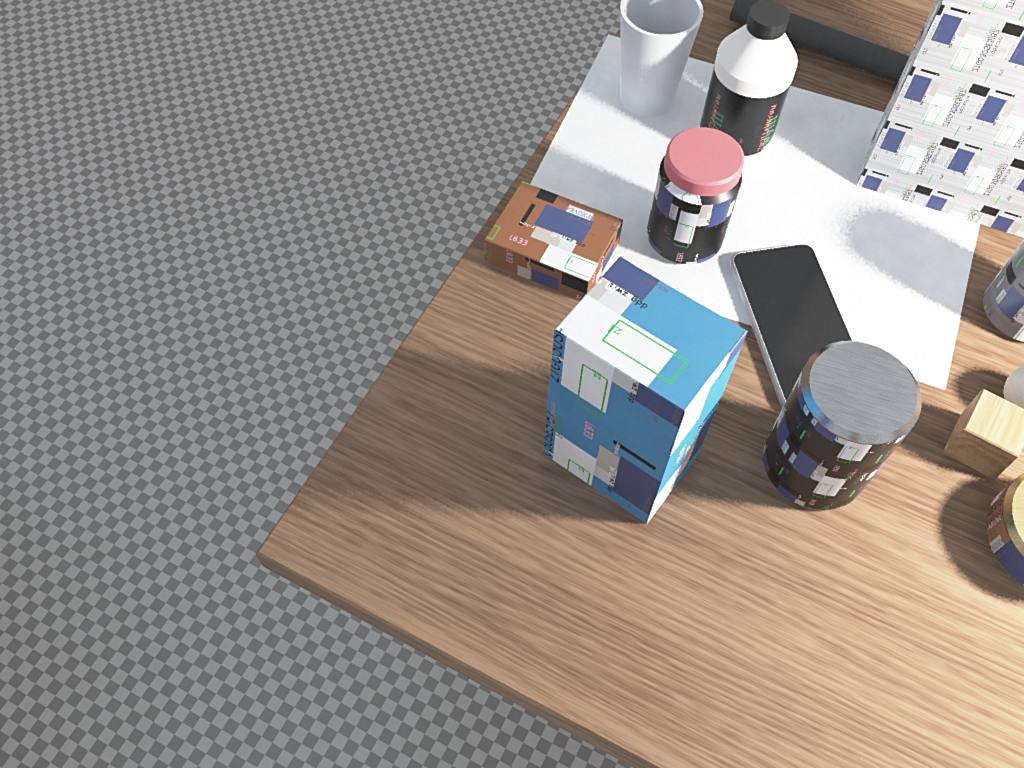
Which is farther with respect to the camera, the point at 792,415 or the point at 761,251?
the point at 761,251

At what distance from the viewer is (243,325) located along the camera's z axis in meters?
1.562

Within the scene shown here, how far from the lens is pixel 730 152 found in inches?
28.20

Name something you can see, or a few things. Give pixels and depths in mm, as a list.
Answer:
- jar (695, 195): 716 mm
- box (636, 386): 547 mm

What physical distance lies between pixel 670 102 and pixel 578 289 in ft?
0.735

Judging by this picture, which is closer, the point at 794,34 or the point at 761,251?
the point at 761,251

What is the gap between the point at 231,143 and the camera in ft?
5.768

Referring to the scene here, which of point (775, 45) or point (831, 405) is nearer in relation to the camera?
point (831, 405)

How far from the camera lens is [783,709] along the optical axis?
0.612 meters

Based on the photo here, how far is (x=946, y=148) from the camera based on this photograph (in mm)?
763

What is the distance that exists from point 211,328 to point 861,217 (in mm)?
1073

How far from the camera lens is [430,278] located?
1613 millimetres

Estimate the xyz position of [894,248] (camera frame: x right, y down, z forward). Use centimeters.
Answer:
(31.2, -11.1, 79.7)

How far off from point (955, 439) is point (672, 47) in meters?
0.376

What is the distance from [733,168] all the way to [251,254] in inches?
43.39

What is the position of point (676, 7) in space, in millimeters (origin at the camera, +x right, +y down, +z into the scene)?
(139, -317, 823)

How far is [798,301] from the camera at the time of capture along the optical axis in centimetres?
75.9

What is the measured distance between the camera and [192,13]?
6.333ft
